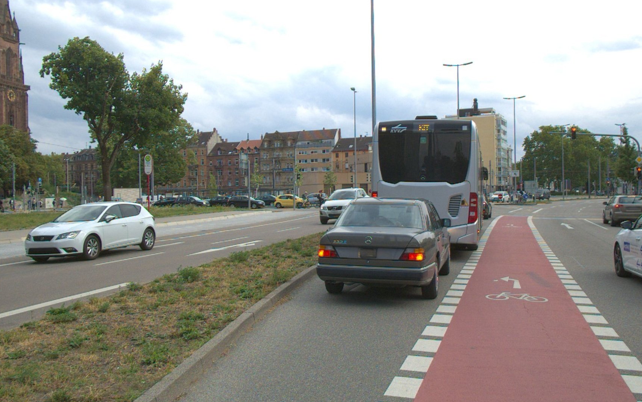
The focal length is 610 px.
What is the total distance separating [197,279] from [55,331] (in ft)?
12.7

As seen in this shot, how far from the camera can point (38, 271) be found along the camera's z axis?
545 inches

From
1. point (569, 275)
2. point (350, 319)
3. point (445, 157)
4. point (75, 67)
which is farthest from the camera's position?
point (75, 67)

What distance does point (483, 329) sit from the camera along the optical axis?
6972mm

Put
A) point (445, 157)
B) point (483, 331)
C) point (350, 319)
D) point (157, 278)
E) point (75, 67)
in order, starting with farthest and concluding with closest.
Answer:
1. point (75, 67)
2. point (445, 157)
3. point (157, 278)
4. point (350, 319)
5. point (483, 331)

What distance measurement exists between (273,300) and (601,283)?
20.1ft

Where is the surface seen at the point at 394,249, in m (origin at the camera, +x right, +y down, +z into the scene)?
(1.00, 0.62, 8.24)

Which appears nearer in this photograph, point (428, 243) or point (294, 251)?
point (428, 243)

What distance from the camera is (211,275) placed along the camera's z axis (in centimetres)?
1076

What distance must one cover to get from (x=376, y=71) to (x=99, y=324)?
1959 cm

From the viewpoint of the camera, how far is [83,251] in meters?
16.1

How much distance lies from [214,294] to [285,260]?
13.2ft

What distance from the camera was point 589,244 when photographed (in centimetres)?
1884

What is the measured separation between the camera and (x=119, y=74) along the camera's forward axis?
39127mm

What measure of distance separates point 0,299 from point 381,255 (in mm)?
6002

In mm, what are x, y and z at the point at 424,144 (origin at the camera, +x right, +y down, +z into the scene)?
(2442, -1249, 14217)

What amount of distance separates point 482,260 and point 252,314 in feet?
27.6

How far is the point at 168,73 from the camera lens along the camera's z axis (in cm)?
4164

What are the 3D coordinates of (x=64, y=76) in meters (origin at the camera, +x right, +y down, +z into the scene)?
(-16.65, -7.69, 39.58)

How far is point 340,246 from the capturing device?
8.47 m

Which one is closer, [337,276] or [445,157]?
[337,276]

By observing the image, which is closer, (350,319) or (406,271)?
(350,319)

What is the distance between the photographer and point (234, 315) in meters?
6.93
